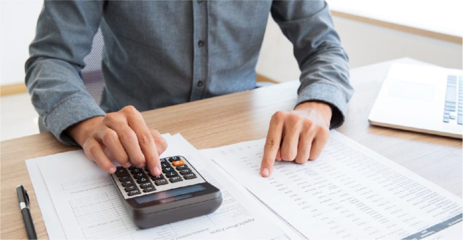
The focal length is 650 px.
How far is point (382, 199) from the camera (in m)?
0.748
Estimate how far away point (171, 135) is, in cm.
89.3
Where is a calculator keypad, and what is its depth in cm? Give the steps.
Position in the image: (156, 183)
Edge pixels: (116, 183), (196, 171)
Size in the image = √((196 − 116)² + (183 − 171)²) = 81 px
Physical size ≈ 9.2 cm
Depth = focal length × physical size ÷ size in the image = 650 × 9.2 ÷ 81 = 73.8 cm
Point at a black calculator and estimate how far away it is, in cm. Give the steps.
Position in the image: (165, 193)
Edge pixels: (117, 190), (220, 195)
Size in the image = √((220 − 117)² + (195 − 190)²) = 103 px
Physical size ≈ 11.3 cm
Depth = focal length × physical size ÷ size in the image = 650 × 11.3 ÷ 103 = 71.3 cm
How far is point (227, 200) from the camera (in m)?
0.737
